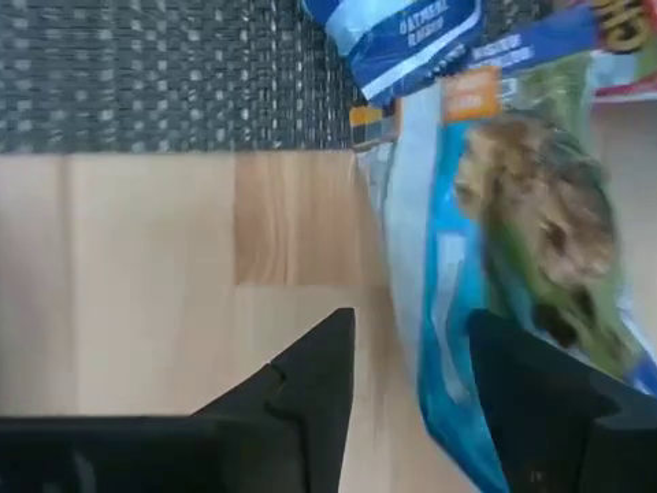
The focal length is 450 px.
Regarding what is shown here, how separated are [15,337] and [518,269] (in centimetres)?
13.4

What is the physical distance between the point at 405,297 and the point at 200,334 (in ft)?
0.200

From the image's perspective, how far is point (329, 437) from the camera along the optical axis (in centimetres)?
7.4

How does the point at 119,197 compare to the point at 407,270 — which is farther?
the point at 119,197

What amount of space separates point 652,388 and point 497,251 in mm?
48

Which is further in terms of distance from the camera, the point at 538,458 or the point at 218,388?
the point at 218,388

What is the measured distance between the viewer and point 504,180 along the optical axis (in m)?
0.099

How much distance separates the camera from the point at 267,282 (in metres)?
0.125

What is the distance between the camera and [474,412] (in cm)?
9.4

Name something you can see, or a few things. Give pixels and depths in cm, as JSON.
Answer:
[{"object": "blue-green bar", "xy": [534, 234], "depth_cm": 9.9}]

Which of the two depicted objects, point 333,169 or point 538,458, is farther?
point 333,169

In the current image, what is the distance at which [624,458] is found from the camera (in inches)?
1.94

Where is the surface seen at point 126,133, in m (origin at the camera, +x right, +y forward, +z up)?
(-0.054, 0.125, 0.030)

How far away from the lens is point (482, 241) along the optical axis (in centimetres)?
9.7

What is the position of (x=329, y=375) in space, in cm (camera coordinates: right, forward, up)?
(0.0, 7.3, -2.1)

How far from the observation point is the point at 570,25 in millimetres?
100

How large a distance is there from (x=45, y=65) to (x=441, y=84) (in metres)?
0.104

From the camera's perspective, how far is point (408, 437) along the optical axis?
125 millimetres
